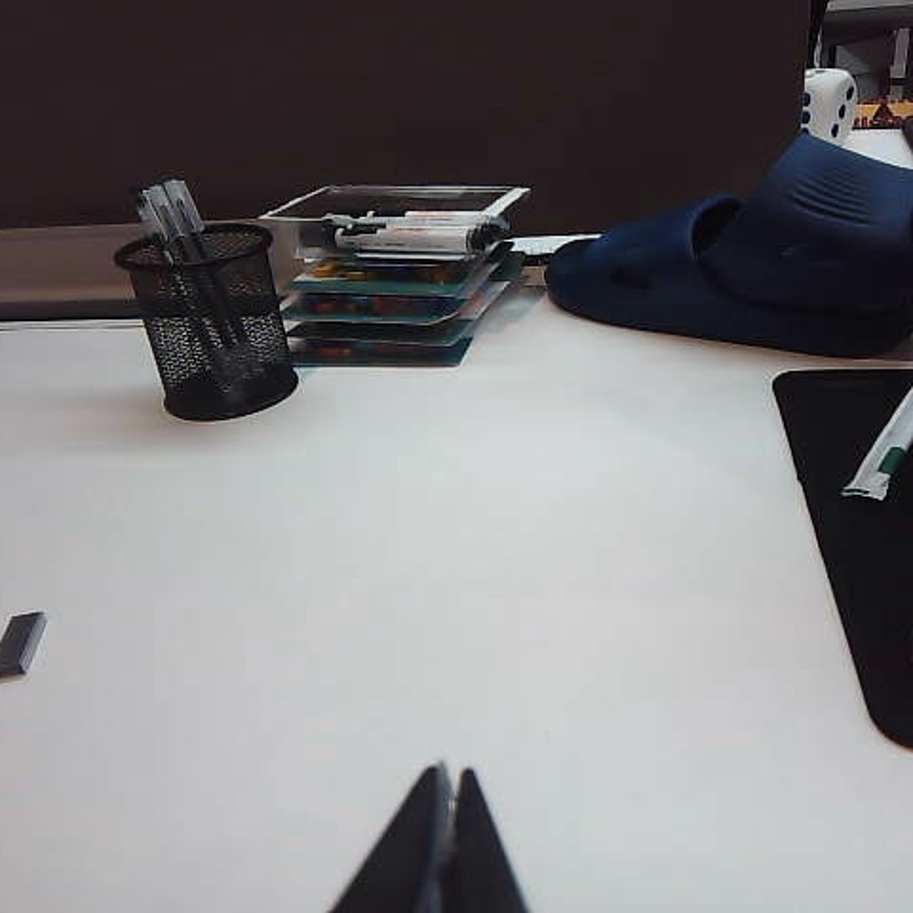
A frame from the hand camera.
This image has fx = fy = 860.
Relative to my fingers, the staples is on my left.
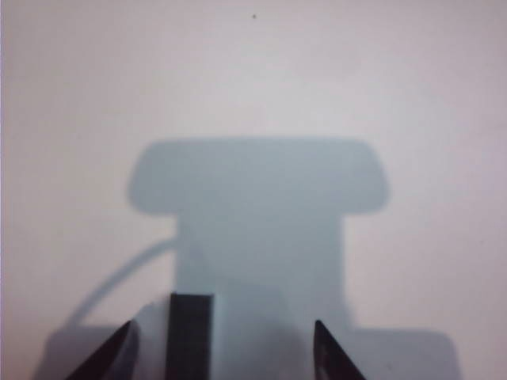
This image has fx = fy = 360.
Relative to my fingers, the bar at (189, 336) is on my left.
